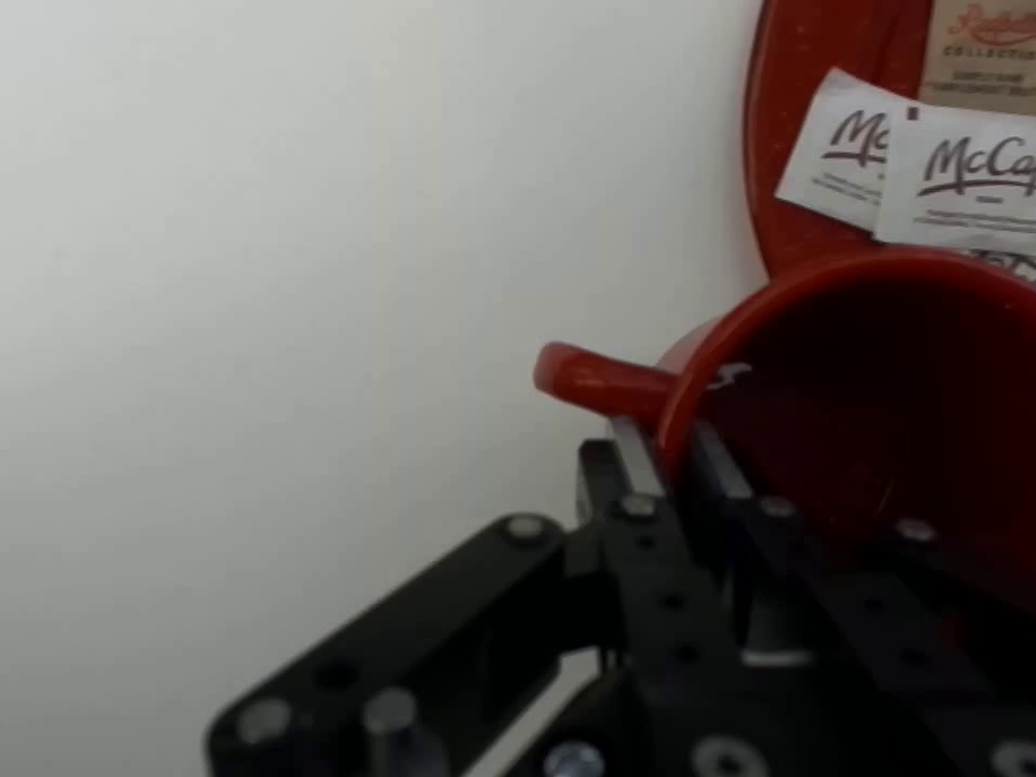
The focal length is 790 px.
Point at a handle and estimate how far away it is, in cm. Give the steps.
Pixel: (593, 371)
Endpoints: (594, 412), (609, 357)
Size in the image = √((609 − 594)² + (412 − 357)²) = 57 px
Real size ≈ 1.2 cm
Depth = focal length × real size / size in the image = 790 × 1.2 / 57 = 16.6 cm
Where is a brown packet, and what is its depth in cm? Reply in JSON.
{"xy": [1003, 66], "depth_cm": 23.9}
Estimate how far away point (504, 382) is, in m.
0.29
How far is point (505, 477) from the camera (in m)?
0.29
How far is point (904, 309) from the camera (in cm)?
18.0
